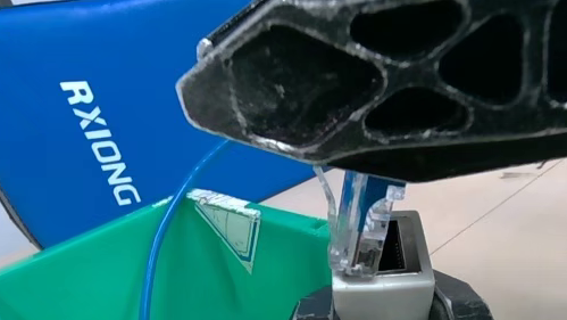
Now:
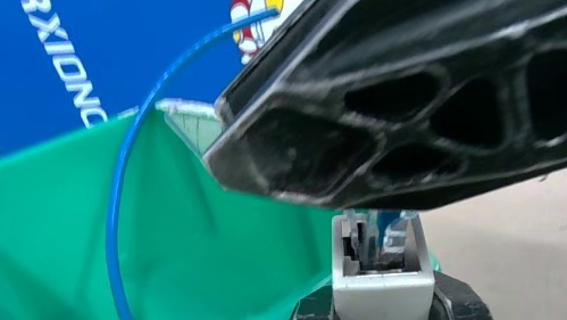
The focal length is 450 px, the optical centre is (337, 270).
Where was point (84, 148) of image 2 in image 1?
[122, 236]
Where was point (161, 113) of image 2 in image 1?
[193, 201]
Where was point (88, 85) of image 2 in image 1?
[121, 165]
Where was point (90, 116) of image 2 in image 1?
[121, 192]
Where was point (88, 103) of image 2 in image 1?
[120, 181]
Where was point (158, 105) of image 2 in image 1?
[190, 194]
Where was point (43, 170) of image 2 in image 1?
[84, 258]
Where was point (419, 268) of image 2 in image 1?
on the gripper
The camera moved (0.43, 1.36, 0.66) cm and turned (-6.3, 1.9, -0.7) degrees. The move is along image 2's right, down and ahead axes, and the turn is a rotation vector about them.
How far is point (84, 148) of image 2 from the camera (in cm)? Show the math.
Match in image 1: (122, 236)
Lens distortion: small
Corrected for the turn = (122, 236) rotated by (6.3, -1.9, 0.7) degrees = (101, 182)
Shift in y = 182 - 148 = 34 px
Pixels from centre = 182 - 270 = -88 px
Depth = (focal length × move down - pixels from centre × move ahead) / shift = (450 × 1.36 - (-88) × 0.66) / 34 = (612 - (-58.08)) / 34 = 670.08 / 34 = 19.7 cm
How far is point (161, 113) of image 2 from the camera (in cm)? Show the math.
Match in image 1: (193, 201)
Lens distortion: small
Corrected for the turn = (193, 201) rotated by (6.3, -1.9, 0.7) degrees = (174, 146)
Shift in y = 146 - 113 = 33 px
Pixels from centre = 146 - 270 = -124 px
Depth = (focal length × move down - pixels from centre × move ahead) / shift = (450 × 1.36 - (-124) × 0.66) / 33 = (612 - (-81.84)) / 33 = 693.84 / 33 = 21.0 cm
